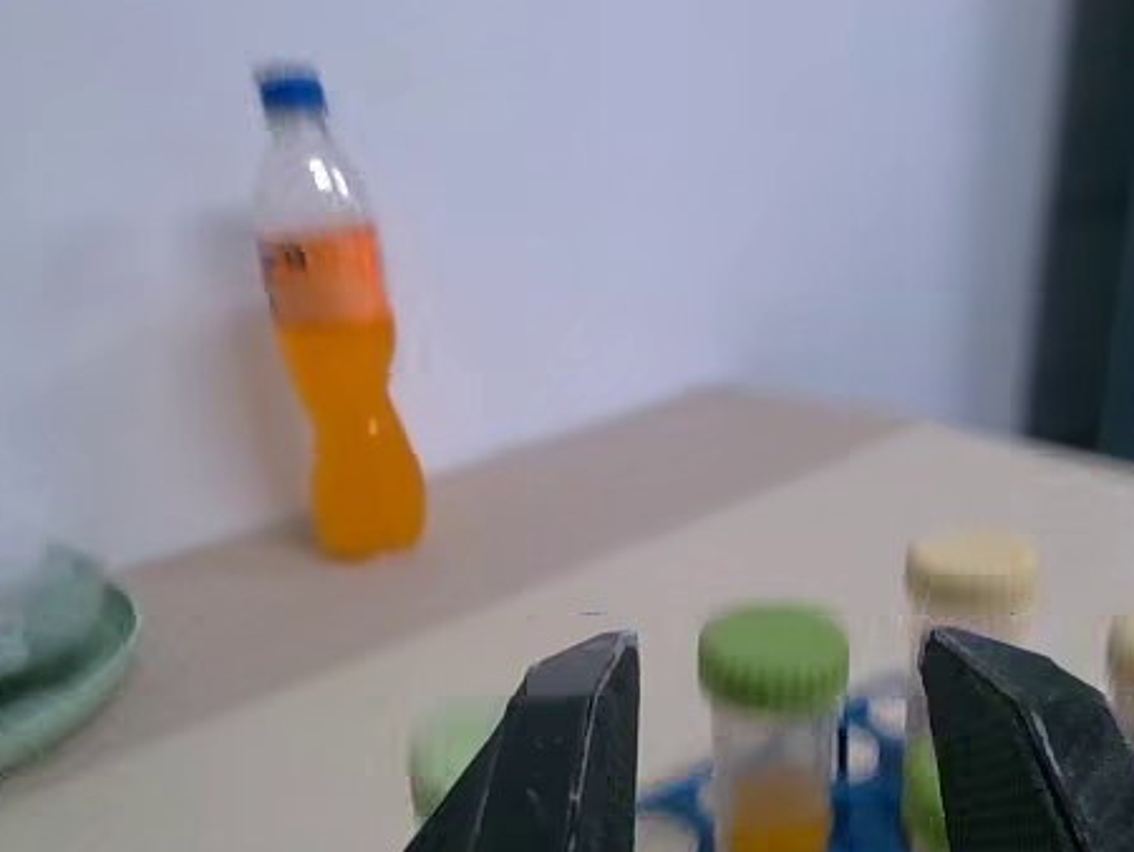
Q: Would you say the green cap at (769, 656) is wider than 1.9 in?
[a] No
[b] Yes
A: a
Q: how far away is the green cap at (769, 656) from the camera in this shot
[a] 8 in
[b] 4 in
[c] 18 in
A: a
